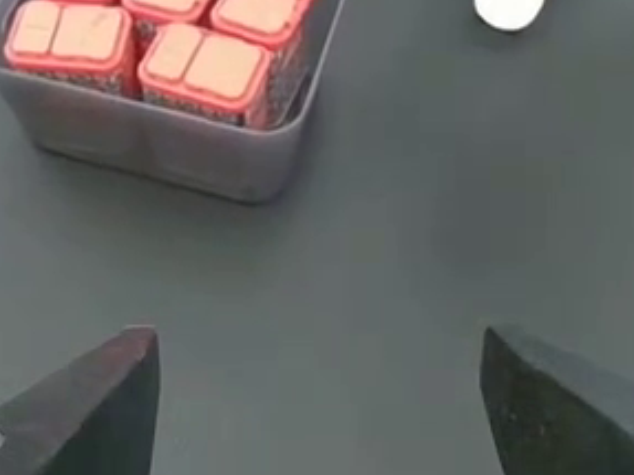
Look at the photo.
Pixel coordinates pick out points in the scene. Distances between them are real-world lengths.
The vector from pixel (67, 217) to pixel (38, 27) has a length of 4 inches.
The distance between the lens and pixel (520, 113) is 20 inches.
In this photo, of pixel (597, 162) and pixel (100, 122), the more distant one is pixel (597, 162).
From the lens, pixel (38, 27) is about 15 inches away.
